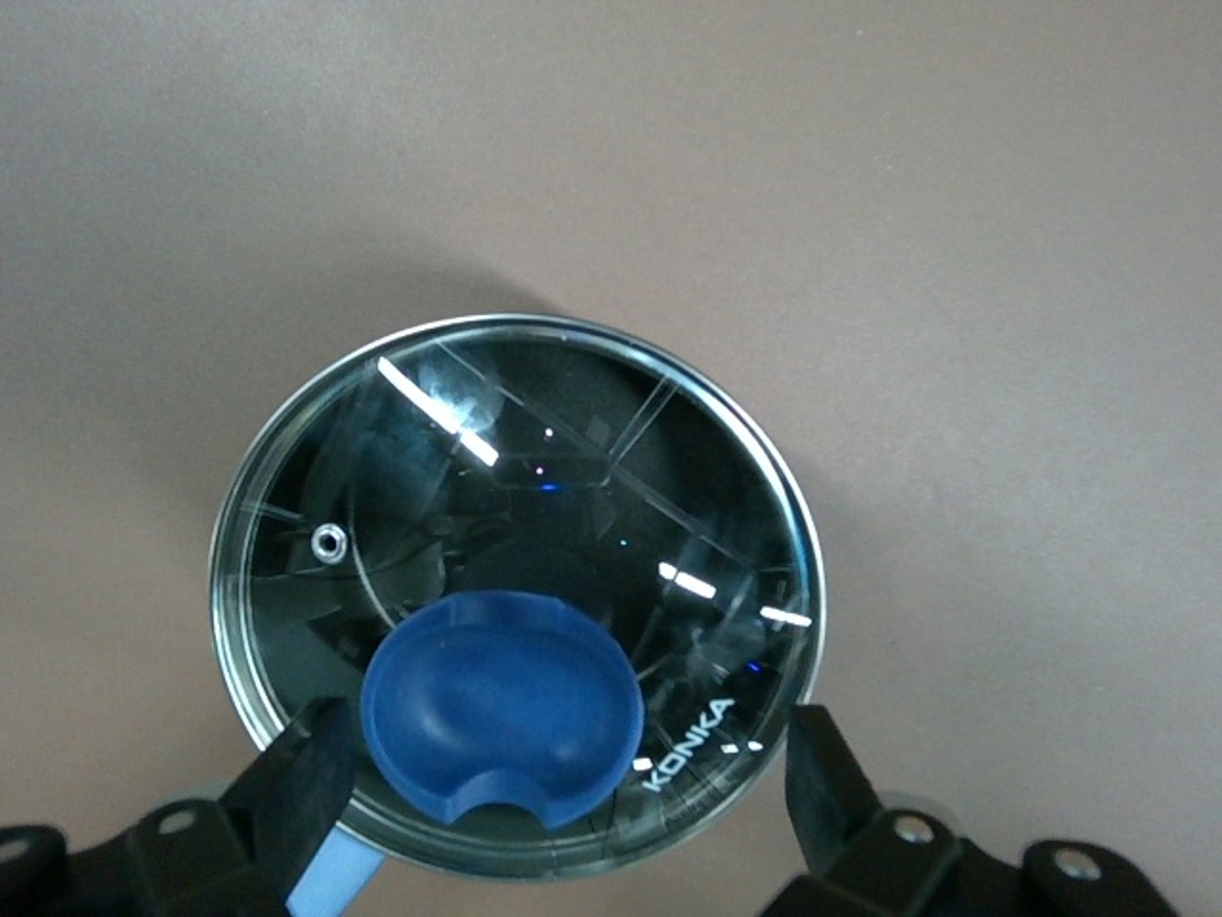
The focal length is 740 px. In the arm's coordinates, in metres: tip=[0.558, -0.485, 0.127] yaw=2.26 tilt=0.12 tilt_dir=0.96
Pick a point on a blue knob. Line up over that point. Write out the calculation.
Blue knob: pixel (501, 709)
Where the gripper would land: (570, 746)
Gap right in the image ≈ -0.015 m
Gap up in the image ≈ 0.010 m
Image right, in the arm's axes = (cos(yaw), sin(yaw)) = (cos(2.26), sin(2.26)) = (-0.636, 0.772)
Image up, in the arm's axes = (-sin(yaw), cos(yaw)) = (-0.772, -0.636)
Move = gap right × image right + gap up × image up = -0.015 × (-0.636, 0.772) + 0.010 × (-0.772, -0.636) = (0.002, -0.018) m
Target = tip + move = (0.558, -0.485) + (0.002, -0.018) = (0.560, -0.503) m
Distance to move = √(0.002² + (-0.018)²) = 0.018 m
Lined up before the move (within 0.02 m)? 0.018 < 0.02, so yes
